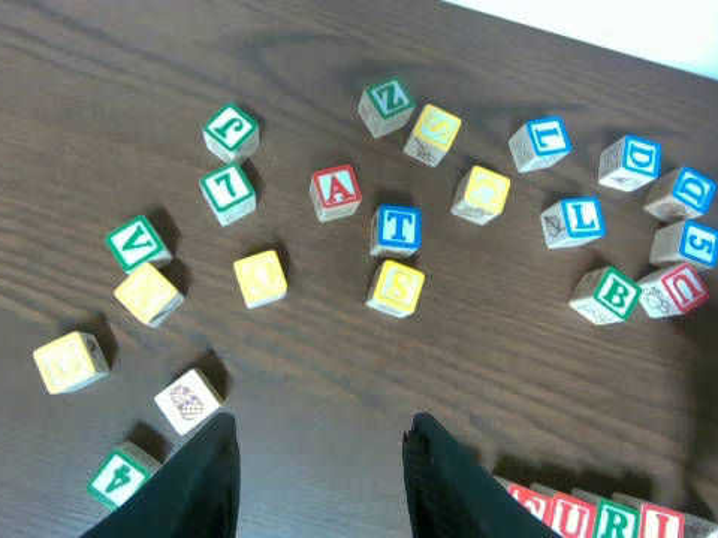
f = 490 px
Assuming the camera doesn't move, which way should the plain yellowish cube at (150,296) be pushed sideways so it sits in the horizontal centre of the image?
Right.

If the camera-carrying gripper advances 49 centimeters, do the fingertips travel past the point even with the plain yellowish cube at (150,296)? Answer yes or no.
Yes.

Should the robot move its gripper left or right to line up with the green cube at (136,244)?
Left.

